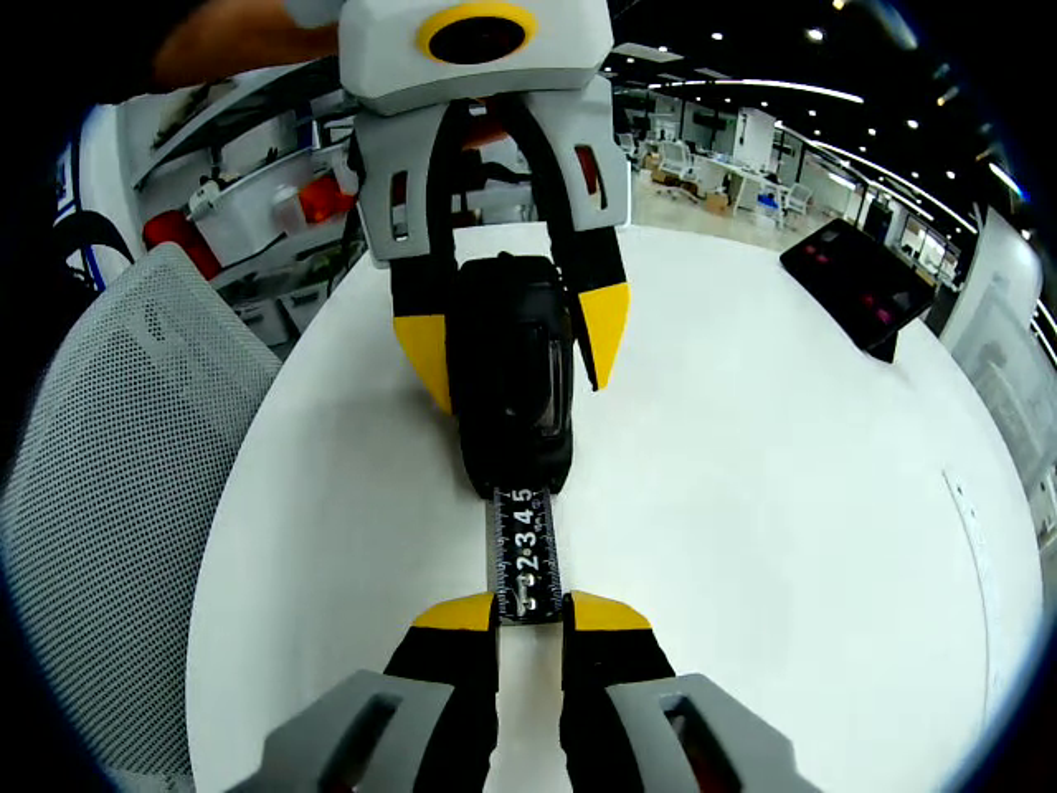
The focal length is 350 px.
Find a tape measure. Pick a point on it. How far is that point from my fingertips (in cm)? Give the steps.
Where the fingertips would meet: pixel (542, 580), depth ≈ 12.5 cm
Tape measure: pixel (526, 552), depth ≈ 12.8 cm
Forward = object depth - fingertip depth = 12.8 - 12.5 = 0.3 cm
Right of the fingertips ≈ -0.7 cm
Down from the fingertips ≈ -1.1 cm
Total distance = √(forward² + right² + down²) = √(0.3² + (-0.7)² + (-1.1)²) = 1.3 cm
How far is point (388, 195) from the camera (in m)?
0.10
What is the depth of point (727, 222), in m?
2.80
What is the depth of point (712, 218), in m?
2.82
